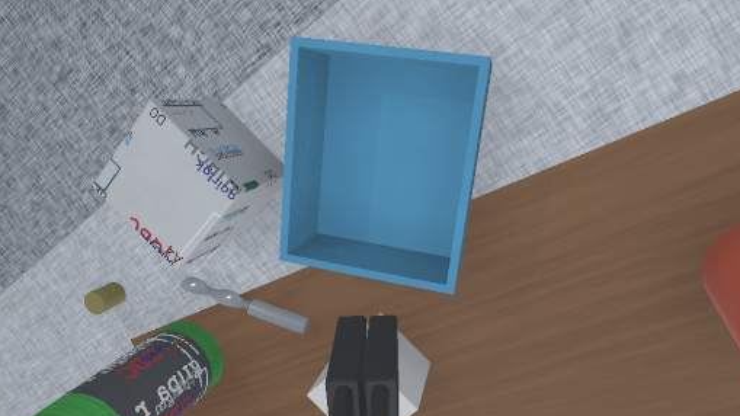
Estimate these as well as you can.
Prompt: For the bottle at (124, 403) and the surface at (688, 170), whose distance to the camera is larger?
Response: the bottle at (124, 403)

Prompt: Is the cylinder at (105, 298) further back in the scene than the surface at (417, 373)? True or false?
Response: true

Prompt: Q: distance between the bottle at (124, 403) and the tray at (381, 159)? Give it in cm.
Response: 21.6 centimeters

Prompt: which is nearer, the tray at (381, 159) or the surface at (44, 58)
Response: the tray at (381, 159)

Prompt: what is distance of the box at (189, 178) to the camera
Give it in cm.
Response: 25.9 centimeters

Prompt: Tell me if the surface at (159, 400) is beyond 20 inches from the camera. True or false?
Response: false

